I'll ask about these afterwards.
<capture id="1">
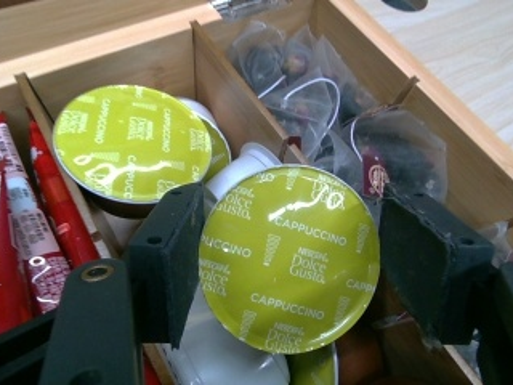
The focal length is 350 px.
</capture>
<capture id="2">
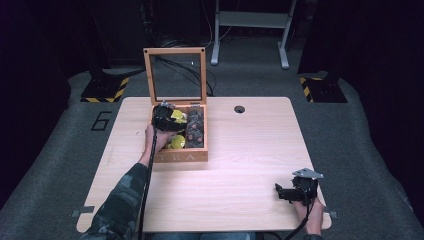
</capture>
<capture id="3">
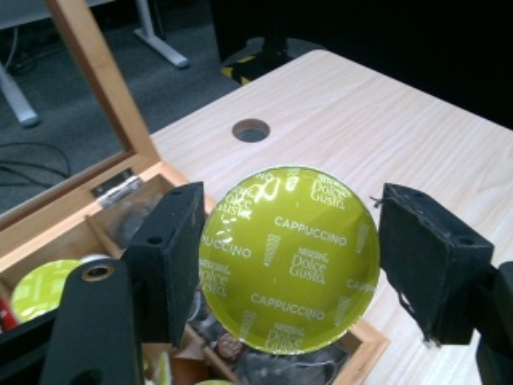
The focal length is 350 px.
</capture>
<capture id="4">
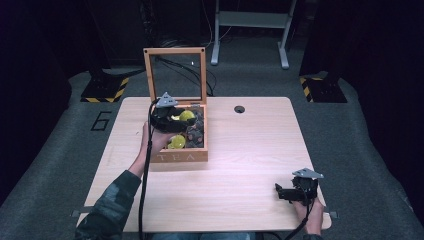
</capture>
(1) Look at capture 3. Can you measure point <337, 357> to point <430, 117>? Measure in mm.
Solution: 381 mm.
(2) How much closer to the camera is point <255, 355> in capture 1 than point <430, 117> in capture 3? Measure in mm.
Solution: 366 mm.
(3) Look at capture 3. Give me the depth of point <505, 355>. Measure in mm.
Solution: 62 mm.
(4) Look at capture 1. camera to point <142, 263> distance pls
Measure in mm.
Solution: 69 mm.
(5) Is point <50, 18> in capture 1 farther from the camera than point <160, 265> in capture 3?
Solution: Yes.
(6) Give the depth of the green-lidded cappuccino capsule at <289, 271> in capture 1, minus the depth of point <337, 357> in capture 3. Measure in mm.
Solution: -137 mm.
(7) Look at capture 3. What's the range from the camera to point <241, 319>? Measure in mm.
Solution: 84 mm.
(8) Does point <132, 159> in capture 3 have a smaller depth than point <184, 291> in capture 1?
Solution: No.
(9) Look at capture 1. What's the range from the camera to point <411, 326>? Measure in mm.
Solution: 109 mm.
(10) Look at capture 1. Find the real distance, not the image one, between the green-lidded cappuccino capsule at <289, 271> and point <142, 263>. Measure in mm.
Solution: 35 mm.
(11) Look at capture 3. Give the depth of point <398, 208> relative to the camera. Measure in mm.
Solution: 89 mm.
